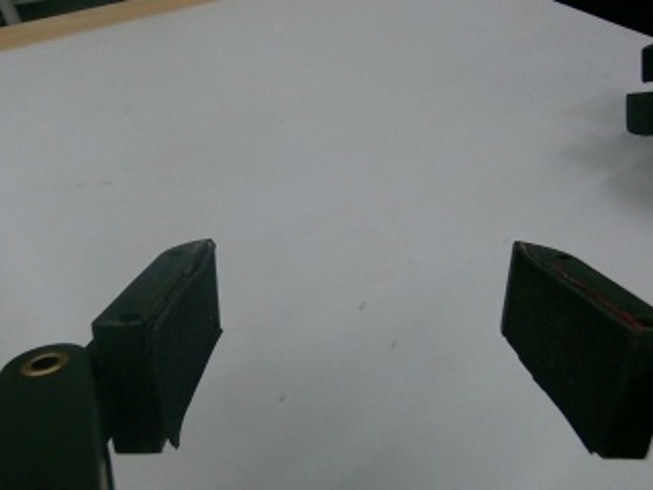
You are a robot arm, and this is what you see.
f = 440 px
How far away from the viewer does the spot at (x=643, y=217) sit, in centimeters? The camera is 24.5 centimeters from the spot at (x=643, y=217).
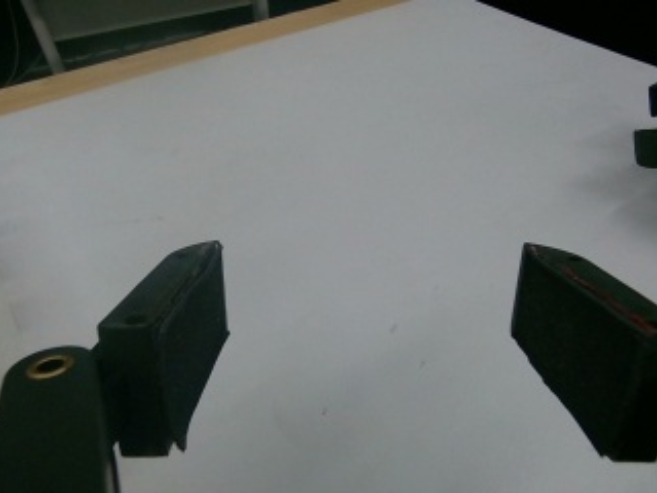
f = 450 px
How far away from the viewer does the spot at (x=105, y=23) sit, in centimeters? The camera is 133.9 centimeters from the spot at (x=105, y=23).
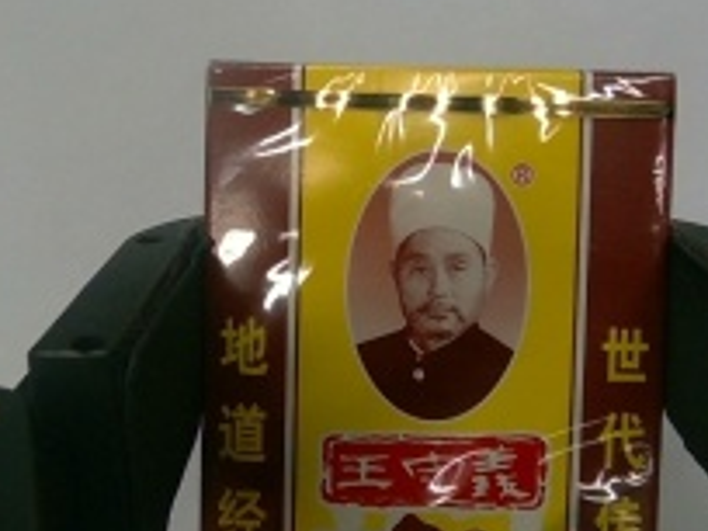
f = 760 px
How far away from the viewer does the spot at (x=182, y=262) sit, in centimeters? The camera is 8.8 centimeters from the spot at (x=182, y=262).
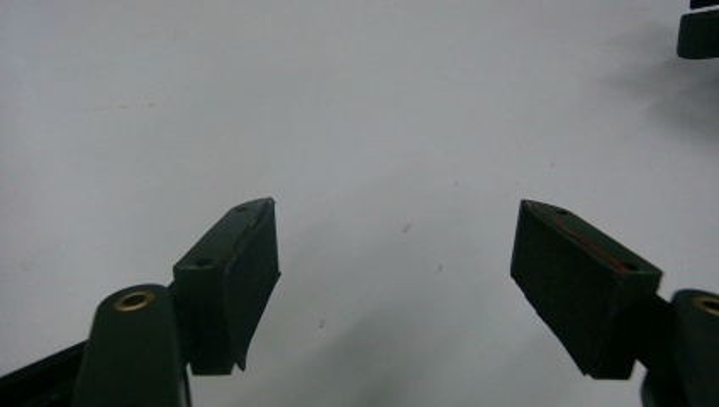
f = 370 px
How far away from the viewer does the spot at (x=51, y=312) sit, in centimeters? The camera is 13.1 centimeters from the spot at (x=51, y=312).
